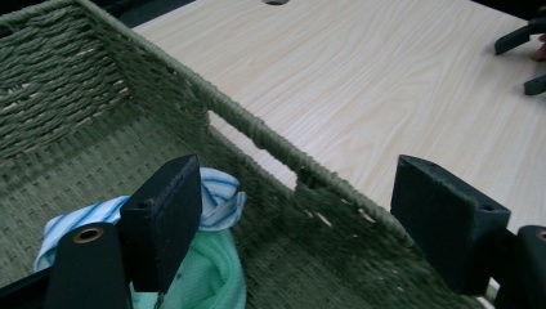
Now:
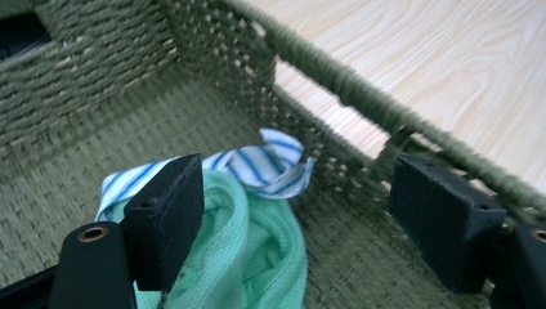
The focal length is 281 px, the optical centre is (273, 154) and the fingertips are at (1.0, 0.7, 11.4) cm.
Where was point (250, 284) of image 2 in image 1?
out of view
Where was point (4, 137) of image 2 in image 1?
out of view
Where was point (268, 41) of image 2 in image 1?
[195, 93]
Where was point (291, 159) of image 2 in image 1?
[225, 194]
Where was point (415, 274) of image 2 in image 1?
[346, 290]
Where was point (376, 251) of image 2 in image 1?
[312, 271]
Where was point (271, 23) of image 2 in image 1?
[195, 79]
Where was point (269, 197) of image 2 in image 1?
[207, 230]
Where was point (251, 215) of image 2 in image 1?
[195, 246]
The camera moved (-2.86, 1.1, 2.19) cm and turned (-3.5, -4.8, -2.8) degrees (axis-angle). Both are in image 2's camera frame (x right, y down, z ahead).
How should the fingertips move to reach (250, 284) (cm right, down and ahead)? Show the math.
Same point in image 1: out of view, so can't triangulate
Depth ≈ 17.2 cm
Right of the camera = (x - centre x) × depth / focal length = (250 - 273) × 17.2 / 281 = -1.4 cm
Down from the camera = (y - centre y) × depth / focal length = (284 - 154) × 17.2 / 281 = 8.0 cm
From the fingertips = (right, down, depth) - fingertips = (-1.4, 8.0, 17.2) - (1.0, 0.7, 11.4) = (-2.4, 7.3, 5.8) cm
Would the fingertips close on that exact spot? no
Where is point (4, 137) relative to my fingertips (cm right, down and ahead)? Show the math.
Same point in image 1: out of view, so can't triangulate
Depth ≈ 22.9 cm
Right of the camera ≈ -22.2 cm
Down from the camera ≈ -1.5 cm
From the fingertips = (right, down, depth) - fingertips = (-22.2, -1.5, 22.9) - (1.0, 0.7, 11.4) = (-23.2, -2.2, 11.5) cm
Would the fingertips close on that exact spot? no
